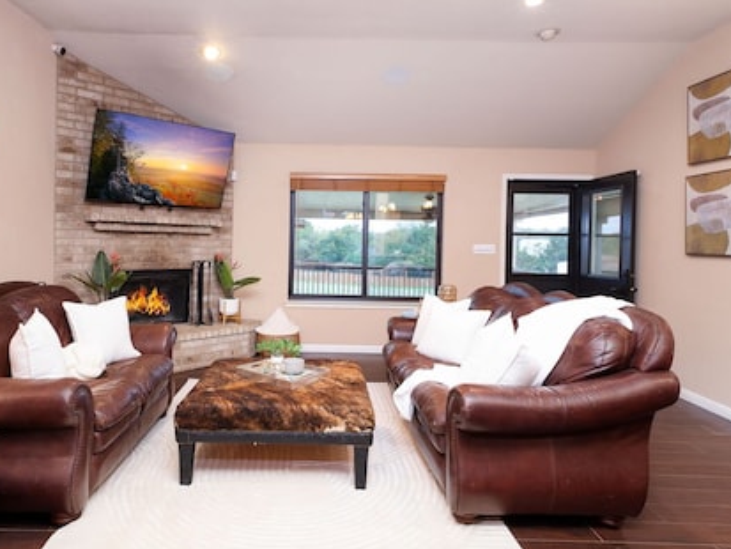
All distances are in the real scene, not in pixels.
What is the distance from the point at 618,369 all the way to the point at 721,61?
3.24 meters

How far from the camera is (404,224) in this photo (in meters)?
6.35

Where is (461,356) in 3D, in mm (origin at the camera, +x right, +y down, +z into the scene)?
(662, 581, 3739)

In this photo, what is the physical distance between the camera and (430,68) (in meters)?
4.87

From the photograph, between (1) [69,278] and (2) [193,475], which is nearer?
(2) [193,475]

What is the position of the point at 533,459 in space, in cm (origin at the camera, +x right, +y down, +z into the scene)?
(73, 82, 238)

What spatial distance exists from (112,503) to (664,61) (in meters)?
5.55

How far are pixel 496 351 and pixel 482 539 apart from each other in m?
0.88

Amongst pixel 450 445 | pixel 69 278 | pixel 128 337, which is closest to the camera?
pixel 450 445

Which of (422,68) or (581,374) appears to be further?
(422,68)

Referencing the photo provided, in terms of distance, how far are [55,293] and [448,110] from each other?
4.18m

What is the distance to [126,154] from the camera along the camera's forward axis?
15.3 ft

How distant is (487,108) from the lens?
5.50 meters

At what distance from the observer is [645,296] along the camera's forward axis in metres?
5.32

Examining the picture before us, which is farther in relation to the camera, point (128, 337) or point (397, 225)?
point (397, 225)

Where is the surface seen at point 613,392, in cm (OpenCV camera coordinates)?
(105, 50, 233)

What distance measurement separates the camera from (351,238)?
6327 mm

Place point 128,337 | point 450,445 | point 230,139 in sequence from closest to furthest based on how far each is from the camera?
1. point 450,445
2. point 128,337
3. point 230,139

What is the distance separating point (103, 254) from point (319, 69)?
271 centimetres

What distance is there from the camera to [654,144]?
5125mm

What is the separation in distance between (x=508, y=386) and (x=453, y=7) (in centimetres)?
281

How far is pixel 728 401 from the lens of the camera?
4289 millimetres

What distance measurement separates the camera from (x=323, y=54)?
465 cm
